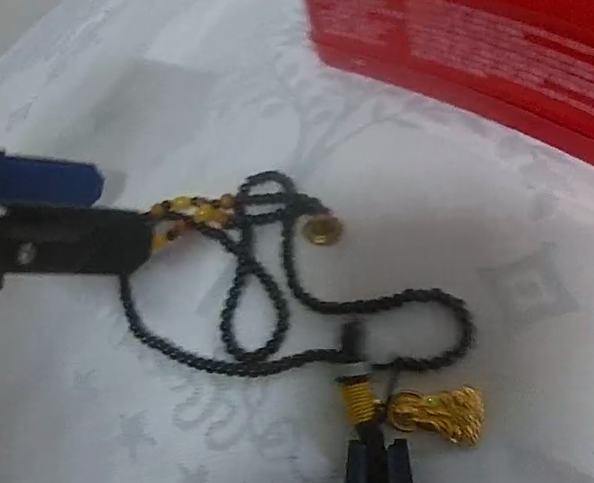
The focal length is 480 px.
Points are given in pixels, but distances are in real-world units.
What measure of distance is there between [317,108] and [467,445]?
14.1cm

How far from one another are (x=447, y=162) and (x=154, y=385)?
0.403 ft

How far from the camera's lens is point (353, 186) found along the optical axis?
16.5cm

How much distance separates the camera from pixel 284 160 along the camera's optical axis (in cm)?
18.2

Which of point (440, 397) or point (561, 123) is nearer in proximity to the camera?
point (440, 397)

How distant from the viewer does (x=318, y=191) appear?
0.552 ft

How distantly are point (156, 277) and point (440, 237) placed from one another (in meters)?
0.10

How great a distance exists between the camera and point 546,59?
128 mm

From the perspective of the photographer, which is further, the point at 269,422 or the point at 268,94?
the point at 268,94

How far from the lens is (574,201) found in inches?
5.45

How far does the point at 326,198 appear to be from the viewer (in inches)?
6.52

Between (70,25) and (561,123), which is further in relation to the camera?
(70,25)

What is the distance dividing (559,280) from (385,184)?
66mm

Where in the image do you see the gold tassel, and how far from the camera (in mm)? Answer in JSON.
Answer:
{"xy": [439, 413], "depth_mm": 113}

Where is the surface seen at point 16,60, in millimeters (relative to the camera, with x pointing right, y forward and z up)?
(-270, 381, 182)

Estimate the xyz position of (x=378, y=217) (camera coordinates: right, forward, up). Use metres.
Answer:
(0.026, 0.155, 0.008)

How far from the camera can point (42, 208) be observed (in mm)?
111

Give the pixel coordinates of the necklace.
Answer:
(258, 284)

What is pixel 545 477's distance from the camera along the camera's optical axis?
98 millimetres
